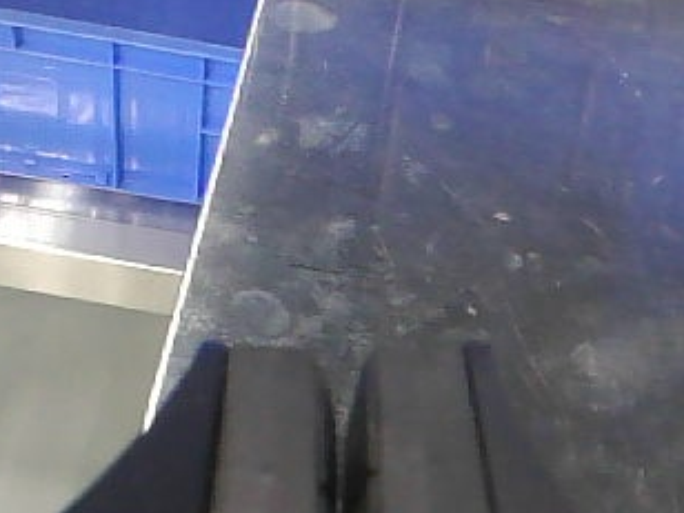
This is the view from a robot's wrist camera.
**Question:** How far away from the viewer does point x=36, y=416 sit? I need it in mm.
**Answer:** 1184 mm

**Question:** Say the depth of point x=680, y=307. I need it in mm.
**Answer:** 336 mm

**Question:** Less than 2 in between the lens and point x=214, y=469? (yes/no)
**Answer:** No

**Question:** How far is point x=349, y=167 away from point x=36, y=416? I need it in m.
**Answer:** 0.914 m

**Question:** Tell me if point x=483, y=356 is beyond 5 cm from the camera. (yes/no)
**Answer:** Yes

